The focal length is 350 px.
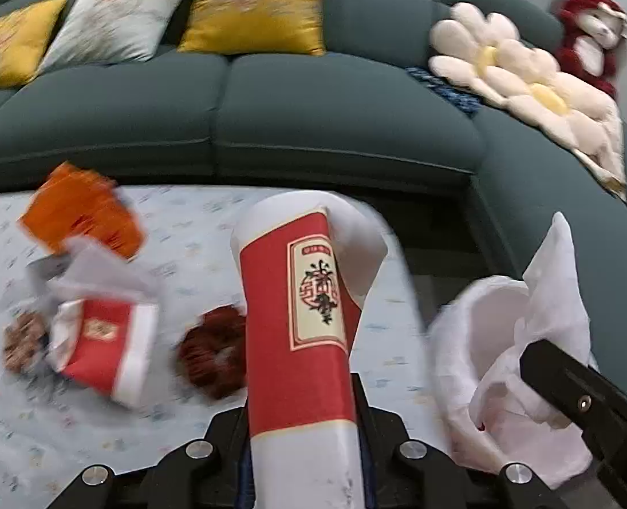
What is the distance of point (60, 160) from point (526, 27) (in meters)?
1.799

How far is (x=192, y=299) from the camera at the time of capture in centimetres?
33.6

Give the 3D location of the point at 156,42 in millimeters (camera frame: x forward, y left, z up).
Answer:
(835, 454, 646)

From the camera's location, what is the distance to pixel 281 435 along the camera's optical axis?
6.9 centimetres

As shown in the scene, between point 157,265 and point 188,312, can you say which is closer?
point 188,312

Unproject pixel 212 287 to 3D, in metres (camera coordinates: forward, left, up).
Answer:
(0.349, 0.103, -0.033)

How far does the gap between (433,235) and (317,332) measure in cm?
115.9

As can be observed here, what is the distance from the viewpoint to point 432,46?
1.119 metres

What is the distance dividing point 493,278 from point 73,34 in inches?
49.18

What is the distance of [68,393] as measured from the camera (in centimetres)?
24.4

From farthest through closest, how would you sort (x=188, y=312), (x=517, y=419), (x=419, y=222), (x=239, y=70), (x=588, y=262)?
(x=419, y=222), (x=239, y=70), (x=588, y=262), (x=517, y=419), (x=188, y=312)

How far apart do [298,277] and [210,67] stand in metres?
0.982

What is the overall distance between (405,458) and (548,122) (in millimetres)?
1317

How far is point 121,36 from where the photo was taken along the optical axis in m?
0.767

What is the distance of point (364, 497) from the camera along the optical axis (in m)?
0.063

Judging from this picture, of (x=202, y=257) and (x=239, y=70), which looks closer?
(x=202, y=257)

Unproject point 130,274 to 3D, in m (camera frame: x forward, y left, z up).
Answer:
(0.288, 0.164, -0.015)

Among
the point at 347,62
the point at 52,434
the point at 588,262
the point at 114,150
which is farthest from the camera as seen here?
the point at 347,62

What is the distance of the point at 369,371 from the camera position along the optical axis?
318mm

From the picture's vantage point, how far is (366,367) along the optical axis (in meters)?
0.320

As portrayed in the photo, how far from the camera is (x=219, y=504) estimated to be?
6.1 centimetres

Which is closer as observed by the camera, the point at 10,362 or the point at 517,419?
the point at 10,362

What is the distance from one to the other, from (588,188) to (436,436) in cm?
95.7
